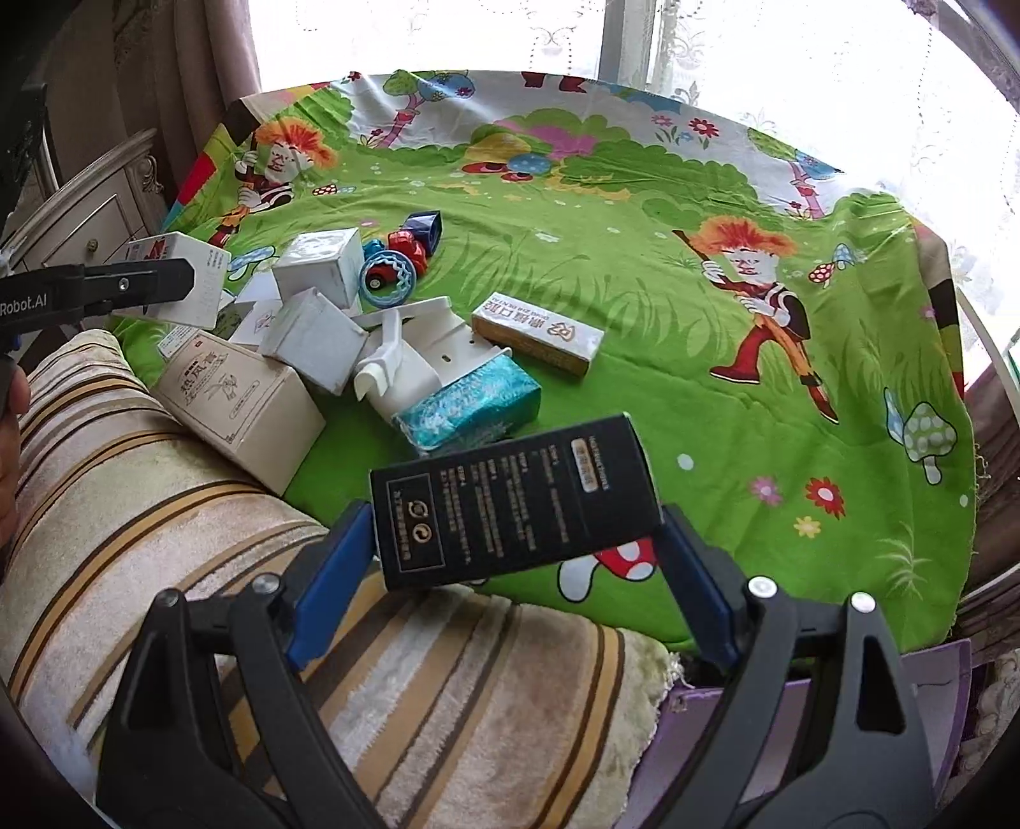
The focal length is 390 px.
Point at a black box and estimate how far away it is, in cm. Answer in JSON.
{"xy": [517, 501], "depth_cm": 10.5}
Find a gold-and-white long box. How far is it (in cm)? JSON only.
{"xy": [539, 332], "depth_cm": 23.5}
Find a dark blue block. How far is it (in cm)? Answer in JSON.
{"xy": [424, 227], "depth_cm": 30.3}
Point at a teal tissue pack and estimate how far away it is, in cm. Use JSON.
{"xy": [472, 409], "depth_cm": 18.6}
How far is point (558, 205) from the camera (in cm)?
39.6
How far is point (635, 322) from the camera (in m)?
0.27
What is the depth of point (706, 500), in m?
0.19
